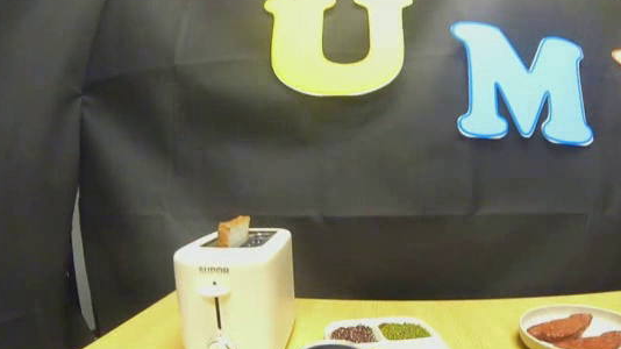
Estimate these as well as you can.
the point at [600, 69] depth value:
70 cm
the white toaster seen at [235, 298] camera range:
39 cm
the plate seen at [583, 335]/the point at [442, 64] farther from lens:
The point at [442, 64]
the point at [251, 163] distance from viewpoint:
76 cm
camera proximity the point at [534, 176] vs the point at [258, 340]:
The point at [258, 340]
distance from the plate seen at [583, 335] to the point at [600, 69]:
72 cm
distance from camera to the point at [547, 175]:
69 cm
